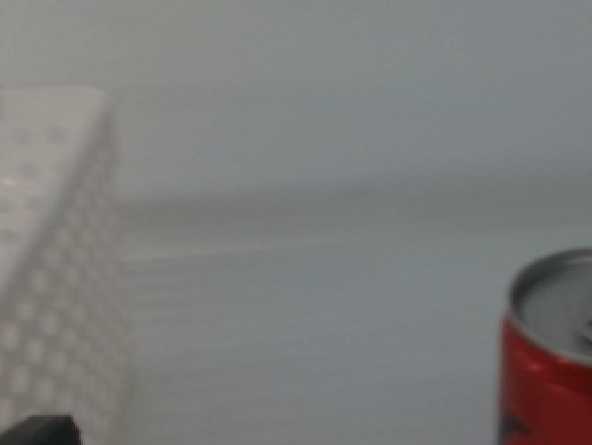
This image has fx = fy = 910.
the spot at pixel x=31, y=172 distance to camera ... 41.7 cm
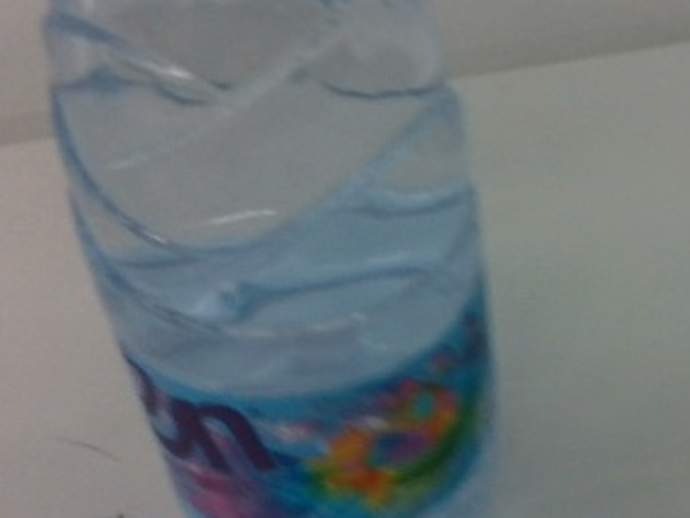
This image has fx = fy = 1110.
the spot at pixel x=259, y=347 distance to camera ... 16.6 cm
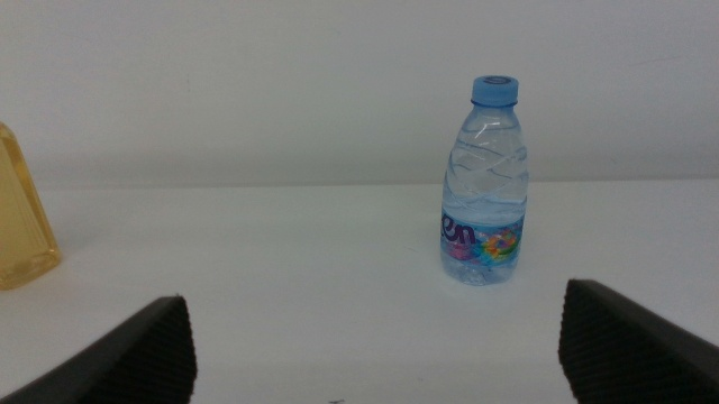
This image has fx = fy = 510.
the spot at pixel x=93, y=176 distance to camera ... 65.3 cm
